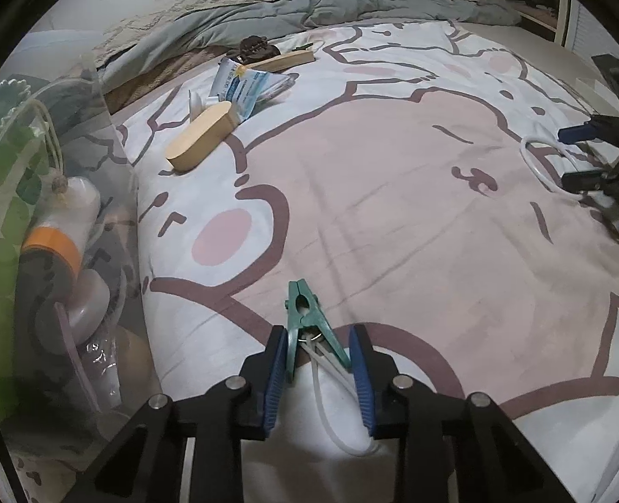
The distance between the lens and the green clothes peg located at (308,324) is 0.119 meters.
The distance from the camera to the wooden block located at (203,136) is 0.225 meters.
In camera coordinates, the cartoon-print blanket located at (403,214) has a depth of 0.147 meters.
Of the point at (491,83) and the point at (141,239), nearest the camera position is the point at (141,239).
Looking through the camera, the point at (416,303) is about 0.119 meters away.
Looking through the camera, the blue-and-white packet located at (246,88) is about 0.239 meters away.
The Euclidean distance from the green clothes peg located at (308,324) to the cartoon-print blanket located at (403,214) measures 0.085 meters.
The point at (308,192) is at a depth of 0.172 meters.
